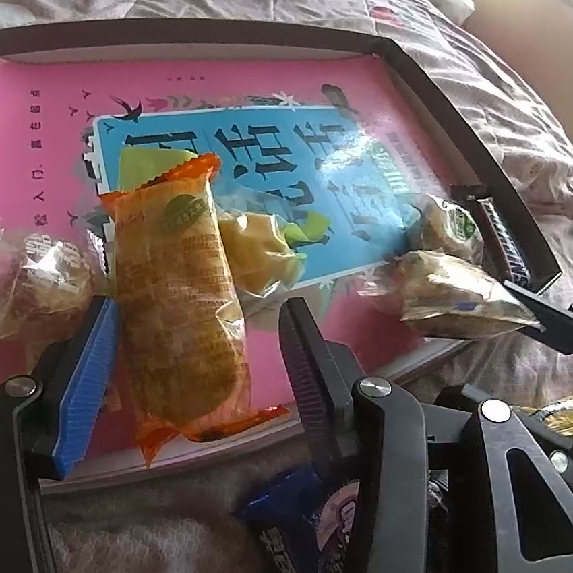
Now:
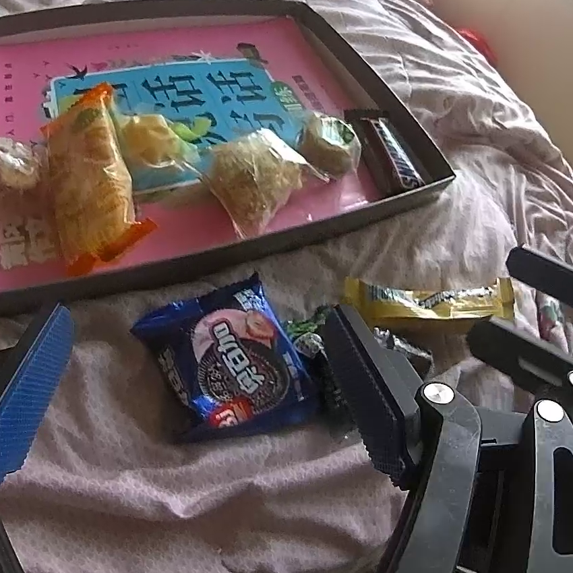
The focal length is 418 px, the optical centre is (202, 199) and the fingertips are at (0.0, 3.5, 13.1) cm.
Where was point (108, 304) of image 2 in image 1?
[198, 481]
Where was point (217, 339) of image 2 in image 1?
[343, 521]
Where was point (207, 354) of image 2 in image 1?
[330, 540]
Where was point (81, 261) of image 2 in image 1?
[165, 431]
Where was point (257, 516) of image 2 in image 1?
out of view
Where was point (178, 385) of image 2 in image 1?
[288, 570]
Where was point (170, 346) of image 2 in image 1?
[281, 527]
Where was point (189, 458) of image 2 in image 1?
out of view
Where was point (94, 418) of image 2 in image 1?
out of view
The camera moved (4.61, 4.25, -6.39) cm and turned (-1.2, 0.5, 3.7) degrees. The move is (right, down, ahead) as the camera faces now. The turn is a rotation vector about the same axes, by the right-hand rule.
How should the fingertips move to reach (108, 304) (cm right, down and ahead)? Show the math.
Match in image 1: (198, 481)
Lens distortion: too large to triangulate
Depth ≈ 18.0 cm
Right of the camera ≈ -4.2 cm
Down from the camera ≈ 4.7 cm
From the fingertips = (right, down, depth) − fingertips = (-4.2, 4.7, 18.0) − (0.0, 3.5, 13.1) = (-4.2, 1.2, 4.9) cm
Is that point where the fingertips would close? no
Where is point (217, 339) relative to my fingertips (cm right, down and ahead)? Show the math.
Match in image 1: (343, 521)
Lens distortion: too large to triangulate
Depth ≈ 16.9 cm
Right of the camera ≈ 0.6 cm
Down from the camera ≈ 5.9 cm
From the fingertips = (right, down, depth) − fingertips = (0.6, 5.9, 16.9) − (0.0, 3.5, 13.1) = (0.6, 2.4, 3.8) cm
Is that point where the fingertips would close? no
